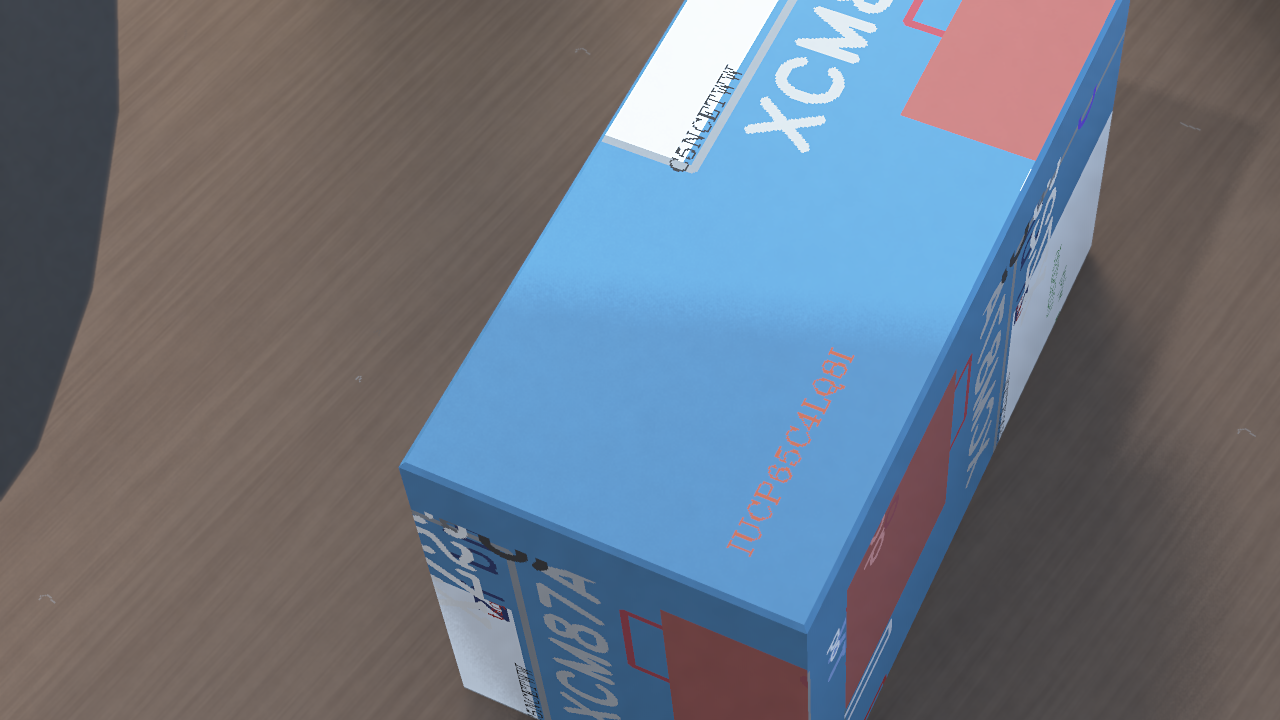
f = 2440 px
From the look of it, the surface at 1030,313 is 418 mm from the camera.
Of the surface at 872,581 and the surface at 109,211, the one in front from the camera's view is the surface at 872,581.
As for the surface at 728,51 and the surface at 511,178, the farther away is the surface at 511,178.
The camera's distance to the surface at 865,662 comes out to 388 mm.
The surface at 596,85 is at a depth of 486 mm.
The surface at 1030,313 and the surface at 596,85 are 112 mm apart.
